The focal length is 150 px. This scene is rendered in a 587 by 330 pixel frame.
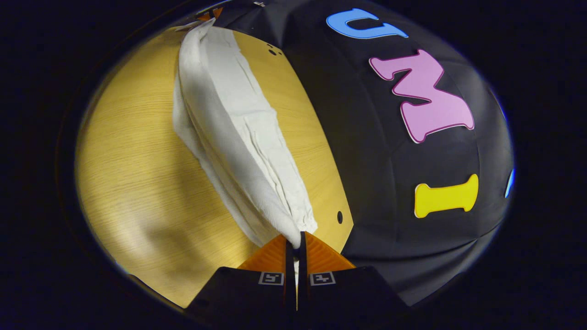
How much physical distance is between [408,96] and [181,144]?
0.609m

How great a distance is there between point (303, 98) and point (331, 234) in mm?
611

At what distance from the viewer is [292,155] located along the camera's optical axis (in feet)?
1.242

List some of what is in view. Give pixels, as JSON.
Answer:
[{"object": "trousers", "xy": [229, 123]}, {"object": "table", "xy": [128, 160]}]

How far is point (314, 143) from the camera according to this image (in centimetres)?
50.8

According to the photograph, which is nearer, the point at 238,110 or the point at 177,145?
the point at 177,145

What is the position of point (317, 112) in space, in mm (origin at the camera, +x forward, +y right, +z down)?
(604, 103, -284)

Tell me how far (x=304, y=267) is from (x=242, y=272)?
0.128ft

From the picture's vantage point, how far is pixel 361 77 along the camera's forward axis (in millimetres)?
399

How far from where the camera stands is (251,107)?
302mm

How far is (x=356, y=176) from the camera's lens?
23.22 inches

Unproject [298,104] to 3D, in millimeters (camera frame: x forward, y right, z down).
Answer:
(502, 15, -272)

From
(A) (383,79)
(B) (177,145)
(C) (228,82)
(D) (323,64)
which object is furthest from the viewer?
(D) (323,64)

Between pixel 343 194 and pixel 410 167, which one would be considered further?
pixel 343 194

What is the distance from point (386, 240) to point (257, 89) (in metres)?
0.874

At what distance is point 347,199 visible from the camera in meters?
0.662

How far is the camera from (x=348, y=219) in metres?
0.612

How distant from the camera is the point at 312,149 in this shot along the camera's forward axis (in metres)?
0.476
